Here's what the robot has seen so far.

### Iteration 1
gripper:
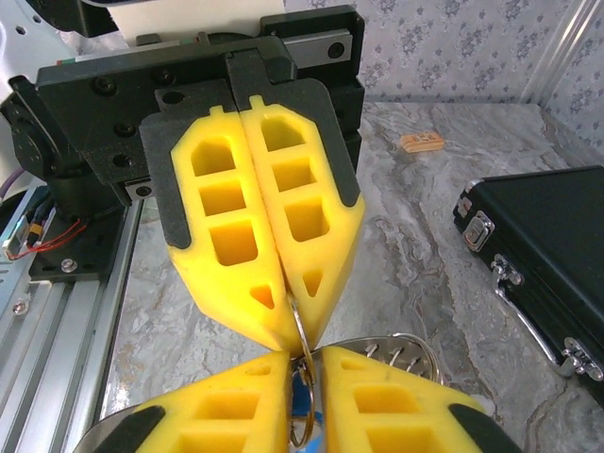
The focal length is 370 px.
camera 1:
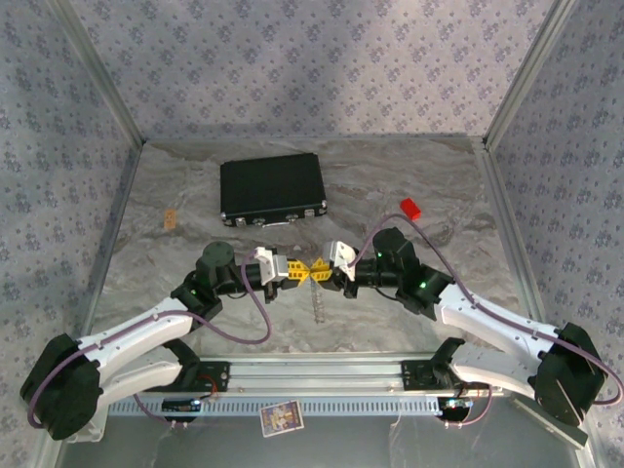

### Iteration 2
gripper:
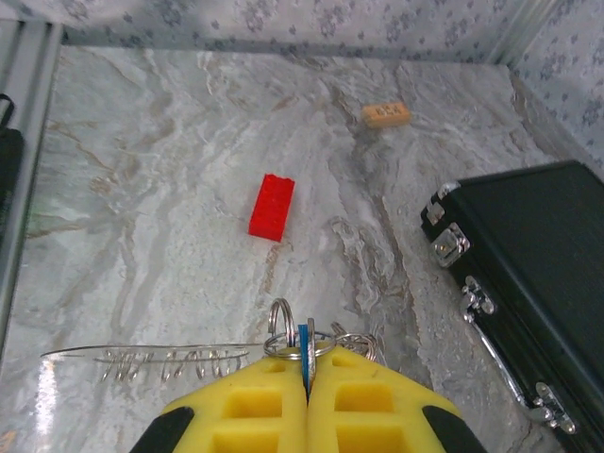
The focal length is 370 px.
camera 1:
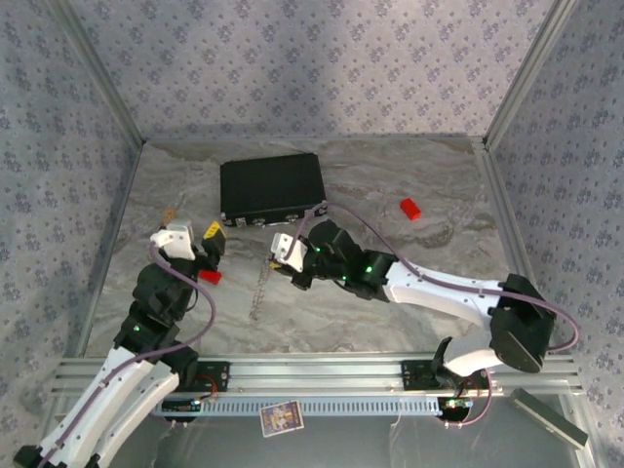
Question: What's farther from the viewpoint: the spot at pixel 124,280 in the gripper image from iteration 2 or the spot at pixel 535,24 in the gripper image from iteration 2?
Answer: The spot at pixel 535,24 in the gripper image from iteration 2, it's more distant.

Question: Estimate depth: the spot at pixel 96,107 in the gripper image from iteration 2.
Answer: Depth: 0.40 m.

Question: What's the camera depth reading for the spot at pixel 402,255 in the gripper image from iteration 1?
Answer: Its depth is about 0.40 m.

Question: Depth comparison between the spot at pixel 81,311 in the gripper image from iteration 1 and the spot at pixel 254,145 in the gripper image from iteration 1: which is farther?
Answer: That's the spot at pixel 81,311 in the gripper image from iteration 1.

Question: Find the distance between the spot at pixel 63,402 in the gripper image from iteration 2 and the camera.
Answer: Looks like 0.24 m.

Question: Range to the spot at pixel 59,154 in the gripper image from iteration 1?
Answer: Depth: 0.31 m.

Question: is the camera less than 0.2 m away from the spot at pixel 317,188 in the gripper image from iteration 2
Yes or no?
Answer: no

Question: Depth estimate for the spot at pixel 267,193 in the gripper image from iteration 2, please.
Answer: Roughly 0.35 m from the viewpoint.

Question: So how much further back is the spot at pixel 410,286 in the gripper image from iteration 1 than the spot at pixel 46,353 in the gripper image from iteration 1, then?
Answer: I'd say 0.08 m.

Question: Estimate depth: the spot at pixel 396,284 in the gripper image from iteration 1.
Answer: 0.37 m, roughly.

